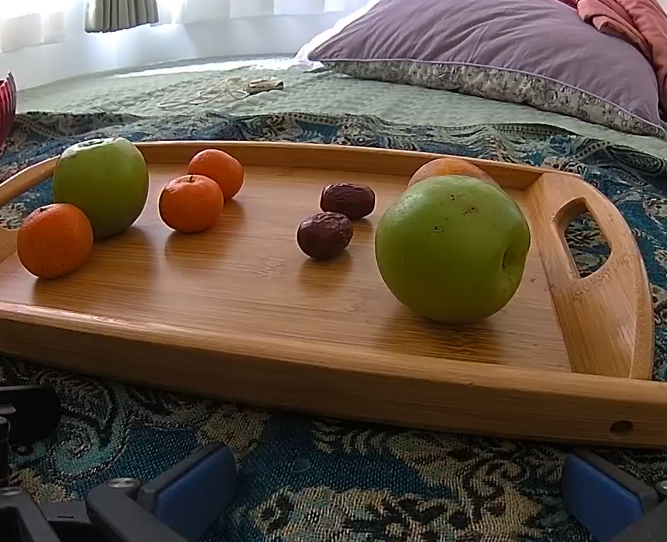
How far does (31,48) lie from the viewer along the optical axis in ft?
4.290

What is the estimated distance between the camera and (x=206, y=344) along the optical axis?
0.527ft

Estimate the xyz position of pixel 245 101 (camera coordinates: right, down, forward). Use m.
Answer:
(-0.125, -0.236, 0.701)

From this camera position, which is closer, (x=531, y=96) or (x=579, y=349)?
(x=579, y=349)

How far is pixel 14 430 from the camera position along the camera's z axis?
141mm

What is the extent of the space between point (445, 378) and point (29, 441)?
5.36 inches

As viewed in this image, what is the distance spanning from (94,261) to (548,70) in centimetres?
76.0

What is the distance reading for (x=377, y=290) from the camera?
22.6 centimetres

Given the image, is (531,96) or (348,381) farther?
(531,96)

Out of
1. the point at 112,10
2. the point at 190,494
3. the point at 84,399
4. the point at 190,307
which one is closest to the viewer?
the point at 190,494

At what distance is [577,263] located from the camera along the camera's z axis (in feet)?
0.847

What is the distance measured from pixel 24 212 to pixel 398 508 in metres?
0.343

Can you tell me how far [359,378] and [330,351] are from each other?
12 millimetres

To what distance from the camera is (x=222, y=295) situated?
0.226 meters

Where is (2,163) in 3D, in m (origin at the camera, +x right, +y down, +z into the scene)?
(-0.386, -0.133, 0.515)

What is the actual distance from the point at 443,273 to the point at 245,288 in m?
0.093

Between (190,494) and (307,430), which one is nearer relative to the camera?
(190,494)

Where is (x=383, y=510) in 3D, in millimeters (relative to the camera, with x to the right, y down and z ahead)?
(13, 65, 133)

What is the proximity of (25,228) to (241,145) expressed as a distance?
0.195m

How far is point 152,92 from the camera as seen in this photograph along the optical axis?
0.891 m

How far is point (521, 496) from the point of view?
134 mm

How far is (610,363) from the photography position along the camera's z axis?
0.521 feet

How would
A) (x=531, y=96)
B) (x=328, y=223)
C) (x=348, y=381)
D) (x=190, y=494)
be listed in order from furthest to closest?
1. (x=531, y=96)
2. (x=328, y=223)
3. (x=348, y=381)
4. (x=190, y=494)
